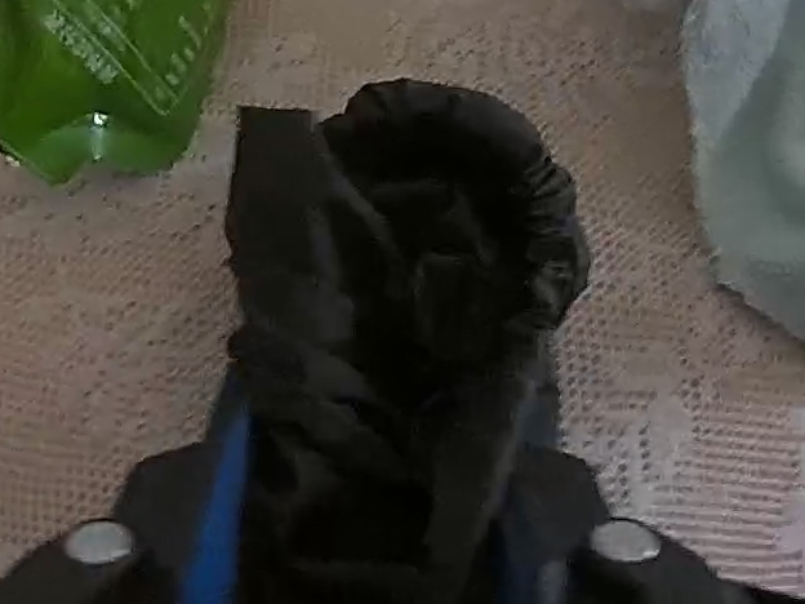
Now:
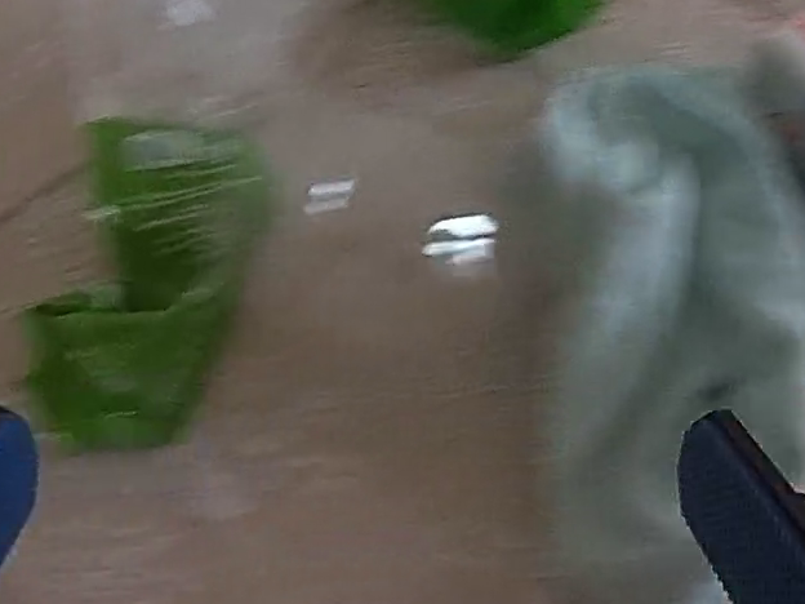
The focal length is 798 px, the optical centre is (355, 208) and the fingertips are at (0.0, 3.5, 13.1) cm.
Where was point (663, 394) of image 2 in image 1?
out of view
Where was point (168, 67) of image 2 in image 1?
out of view
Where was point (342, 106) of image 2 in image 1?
out of view
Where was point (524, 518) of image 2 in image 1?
[662, 217]
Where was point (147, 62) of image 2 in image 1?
out of view
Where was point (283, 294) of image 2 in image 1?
out of view
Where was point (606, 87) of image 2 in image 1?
out of view
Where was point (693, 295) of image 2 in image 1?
out of view
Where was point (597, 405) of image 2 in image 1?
[751, 59]
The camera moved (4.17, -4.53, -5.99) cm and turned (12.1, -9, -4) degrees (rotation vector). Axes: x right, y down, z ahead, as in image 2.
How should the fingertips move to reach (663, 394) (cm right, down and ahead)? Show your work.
Same point in image 1: out of view, so can't triangulate
Depth ≈ 20.0 cm
Right of the camera ≈ 8.3 cm
Down from the camera ≈ 5.0 cm
Offset = (right, down, depth) - fingertips = (8.3, 5.0, 20.0) - (0.0, 3.5, 13.1) = (8.3, 1.5, 6.9) cm
Is that point where the fingertips would close? no
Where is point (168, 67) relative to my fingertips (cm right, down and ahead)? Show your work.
Same point in image 1: out of view, so can't triangulate
Depth ≈ 26.3 cm
Right of the camera ≈ -6.3 cm
Down from the camera ≈ -4.8 cm
Offset = (right, down, depth) - fingertips = (-6.3, -4.8, 26.3) - (0.0, 3.5, 13.1) = (-6.3, -8.3, 13.2) cm
Is that point where the fingertips would close? no
